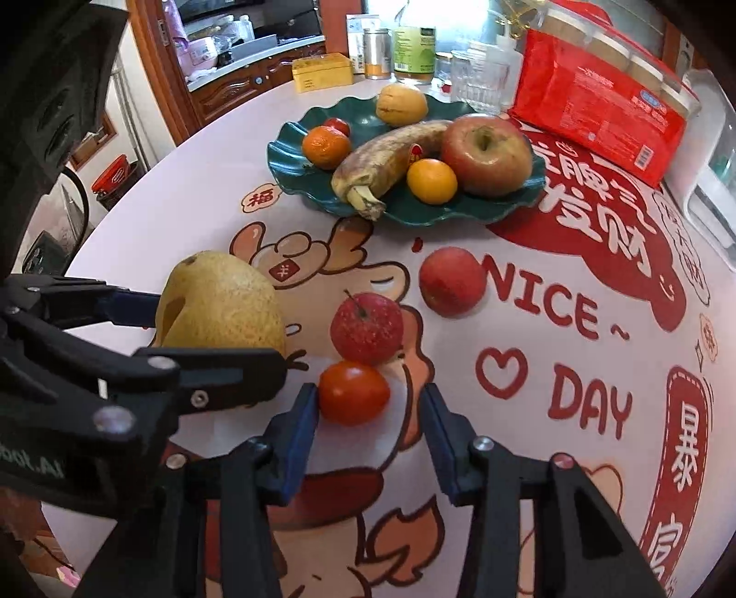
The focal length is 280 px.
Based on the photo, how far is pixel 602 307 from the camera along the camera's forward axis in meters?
0.145

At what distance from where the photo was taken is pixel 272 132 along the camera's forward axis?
27.9 cm

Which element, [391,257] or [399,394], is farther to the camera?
[391,257]

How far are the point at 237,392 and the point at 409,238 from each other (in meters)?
0.141

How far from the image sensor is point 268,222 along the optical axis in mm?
191

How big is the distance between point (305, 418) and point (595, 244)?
9.67 inches

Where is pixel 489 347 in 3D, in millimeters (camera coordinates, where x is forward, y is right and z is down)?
(138, 64, 16)

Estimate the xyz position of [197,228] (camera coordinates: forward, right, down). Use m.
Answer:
(0.198, -0.145, -0.075)

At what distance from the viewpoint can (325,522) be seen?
0.333 feet

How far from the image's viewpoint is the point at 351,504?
10.6 centimetres

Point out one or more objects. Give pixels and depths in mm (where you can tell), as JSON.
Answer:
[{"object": "green-labelled bottle", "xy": [414, 48]}, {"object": "yellow tin", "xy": [322, 72]}, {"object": "red package", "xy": [598, 101]}, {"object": "green plate", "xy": [414, 214], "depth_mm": 165}, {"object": "small tomato", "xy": [353, 392], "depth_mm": 110}]

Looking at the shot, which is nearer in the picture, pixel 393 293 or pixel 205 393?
pixel 205 393

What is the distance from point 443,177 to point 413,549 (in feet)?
0.682

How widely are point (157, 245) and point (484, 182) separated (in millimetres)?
271

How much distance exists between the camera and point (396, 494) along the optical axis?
0.107 meters

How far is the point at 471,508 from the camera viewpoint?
0.101 metres

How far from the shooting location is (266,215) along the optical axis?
0.195 metres

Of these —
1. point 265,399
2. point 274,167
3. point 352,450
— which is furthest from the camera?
point 274,167
